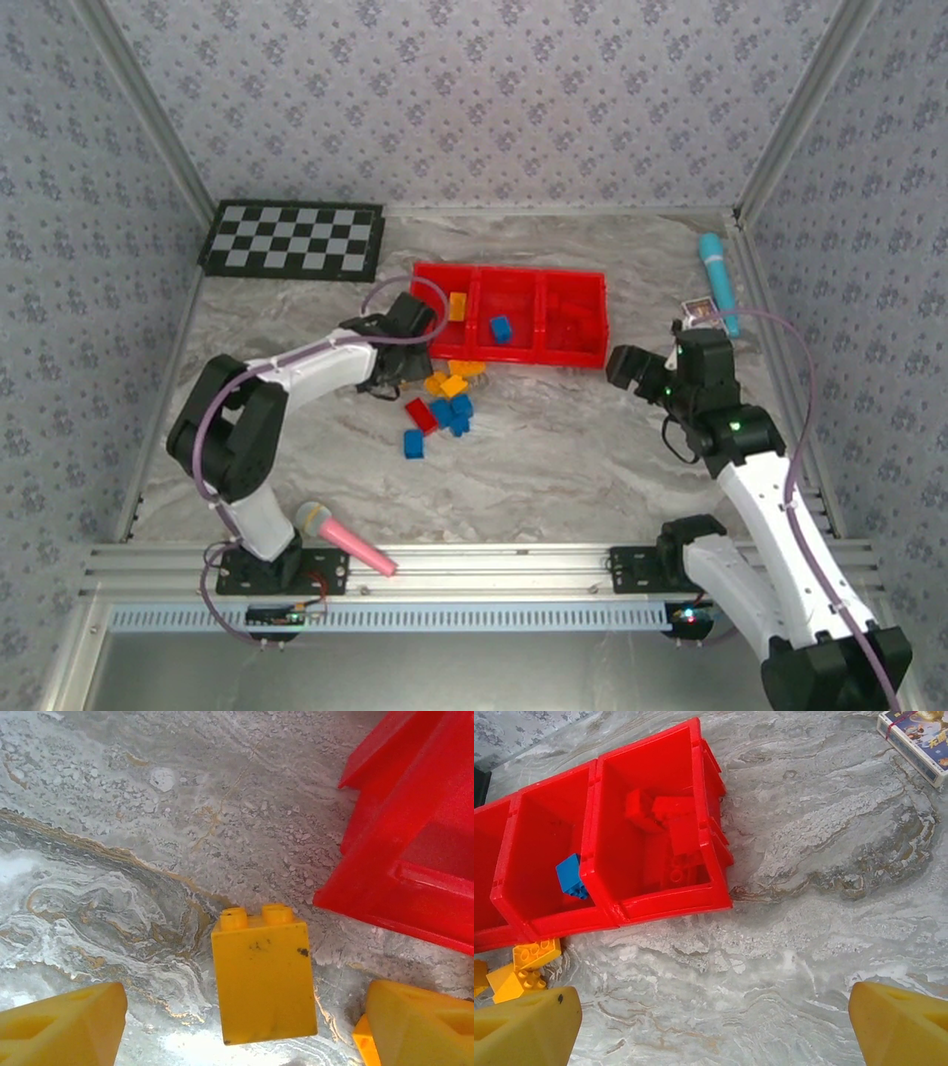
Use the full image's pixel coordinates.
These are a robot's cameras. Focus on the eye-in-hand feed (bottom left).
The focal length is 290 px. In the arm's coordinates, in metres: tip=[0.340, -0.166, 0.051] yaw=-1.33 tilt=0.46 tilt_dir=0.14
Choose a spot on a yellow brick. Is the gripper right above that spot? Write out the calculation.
Yellow brick: at (263, 982)
Where the gripper would land: (244, 995)
Gap right in the image: about 0.006 m
Gap up in the image: about 0.004 m
Image right, in the arm's axes = (cos(yaw), sin(yaw)) = (cos(-1.33), sin(-1.33)) = (0.238, -0.971)
Image up, in the arm's axes = (-sin(yaw), cos(yaw)) = (0.971, 0.238)
Move = gap right * image right + gap up * image up = 0.006 * (0.238, -0.971) + 0.004 * (0.971, 0.238) = (0.005, -0.005) m
Target = tip + move = (0.340, -0.166) + (0.005, -0.005) = (0.345, -0.171) m
Distance to move = sqrt(0.005^2 + (-0.005)^2) = 0.007 m
Lined up (within 0.02 m)? 0.007 < 0.02, so yes
